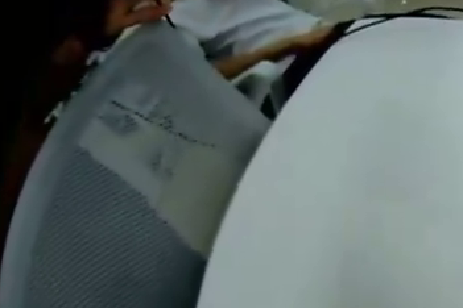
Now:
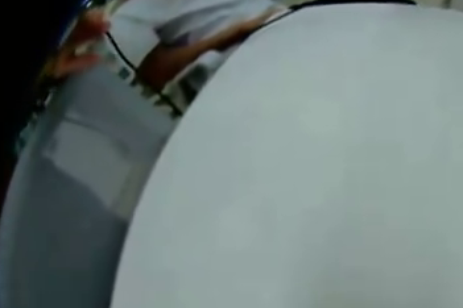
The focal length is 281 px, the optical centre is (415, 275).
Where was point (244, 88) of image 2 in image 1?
[368, 90]
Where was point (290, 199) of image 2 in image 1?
out of view
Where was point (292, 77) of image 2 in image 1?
[428, 85]
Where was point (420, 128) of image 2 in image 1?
out of view
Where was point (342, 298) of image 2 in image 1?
out of view
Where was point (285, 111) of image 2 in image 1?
[441, 121]
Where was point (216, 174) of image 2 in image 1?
[371, 181]
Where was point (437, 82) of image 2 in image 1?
out of view
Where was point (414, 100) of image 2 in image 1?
out of view
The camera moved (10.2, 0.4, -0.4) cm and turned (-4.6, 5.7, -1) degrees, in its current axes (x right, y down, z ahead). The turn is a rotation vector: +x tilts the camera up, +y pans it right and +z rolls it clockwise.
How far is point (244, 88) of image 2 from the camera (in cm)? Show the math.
Match in image 1: (368, 90)
Lens distortion: too large to triangulate
Depth ≈ 17.6 cm
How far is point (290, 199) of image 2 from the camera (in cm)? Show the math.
Match in image 1: out of view, so can't triangulate
Depth ≈ 15.2 cm
